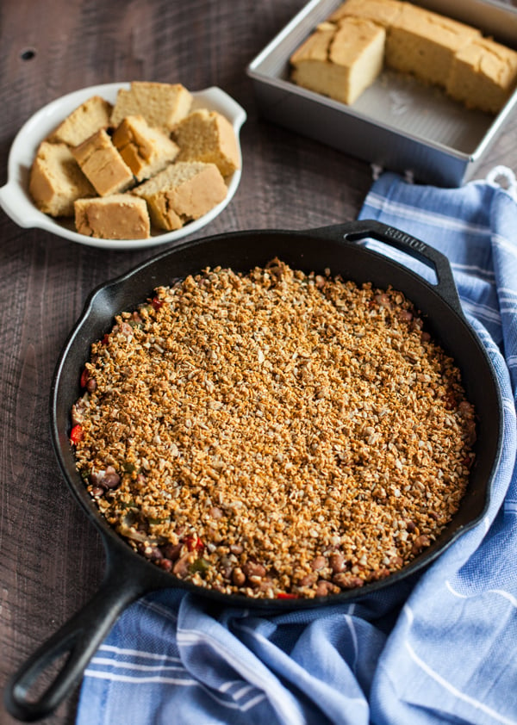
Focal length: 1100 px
[INFO] more distant of the cut cornbread slice @ 183,193 / the skillet rim: The cut cornbread slice
[INFO] camera range to the point at 358,316: 0.863 m
[INFO] distance to the point at 457,62 minus distance to the point at 40,552: 0.202 m
[INFO] camera-to-point at 204,433 distance: 0.790 m
[INFO] distance the cut cornbread slice @ 183,193 to the skillet rim @ 236,599: 0.354 m
